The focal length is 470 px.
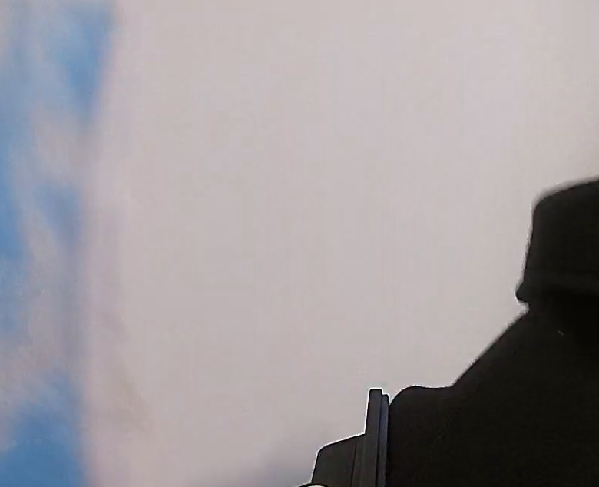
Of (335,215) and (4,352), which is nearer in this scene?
(4,352)

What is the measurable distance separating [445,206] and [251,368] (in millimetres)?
234

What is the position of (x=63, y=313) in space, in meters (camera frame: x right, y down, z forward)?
(-0.144, 0.038, 0.257)

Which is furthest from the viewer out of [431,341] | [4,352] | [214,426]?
[431,341]

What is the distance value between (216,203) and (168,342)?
0.316 ft

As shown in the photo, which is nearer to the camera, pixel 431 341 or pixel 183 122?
pixel 183 122

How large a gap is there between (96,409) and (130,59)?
0.224m

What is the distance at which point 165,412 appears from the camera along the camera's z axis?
28.3cm

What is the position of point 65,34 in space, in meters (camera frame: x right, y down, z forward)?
(-0.163, -0.142, 0.269)

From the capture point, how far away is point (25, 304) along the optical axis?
0.802 ft

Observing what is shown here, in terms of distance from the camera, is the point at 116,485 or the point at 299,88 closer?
the point at 116,485

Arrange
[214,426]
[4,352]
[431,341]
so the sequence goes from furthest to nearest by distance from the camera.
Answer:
[431,341] → [214,426] → [4,352]

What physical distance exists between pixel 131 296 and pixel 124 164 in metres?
0.082

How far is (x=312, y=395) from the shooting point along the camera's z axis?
33.8cm

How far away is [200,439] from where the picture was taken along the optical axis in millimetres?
291

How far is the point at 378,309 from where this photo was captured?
14.87 inches

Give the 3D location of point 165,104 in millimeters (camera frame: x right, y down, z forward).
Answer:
(-93, -94, 303)

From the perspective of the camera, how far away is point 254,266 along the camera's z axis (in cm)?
32.7

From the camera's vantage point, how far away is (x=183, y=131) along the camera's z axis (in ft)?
1.011

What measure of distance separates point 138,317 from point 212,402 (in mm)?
75

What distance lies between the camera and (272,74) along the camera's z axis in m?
0.344

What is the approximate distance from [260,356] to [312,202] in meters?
0.119

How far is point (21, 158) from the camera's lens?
0.820 feet
